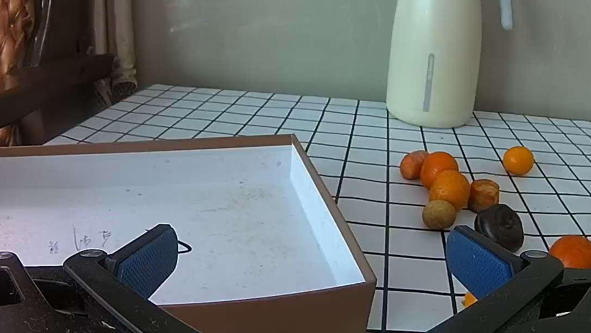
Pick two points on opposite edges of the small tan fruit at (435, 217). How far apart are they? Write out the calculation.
Actual span ≈ 2.7 cm
Opposite edges: (426, 227), (450, 203)
Span in the image = √((450 − 426)² + (227 − 203)²) = 34 px
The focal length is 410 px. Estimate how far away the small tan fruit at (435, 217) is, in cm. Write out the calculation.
Depth = focal length × actual span / span in the image = 410 × 2.7 / 34 = 32.6 cm
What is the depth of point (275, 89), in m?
0.725
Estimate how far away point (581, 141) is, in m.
0.523
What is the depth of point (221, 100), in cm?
64.4
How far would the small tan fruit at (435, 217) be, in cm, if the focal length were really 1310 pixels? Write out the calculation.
Depth = focal length × actual span / span in the image = 1310 × 2.7 / 34 = 104.0 cm
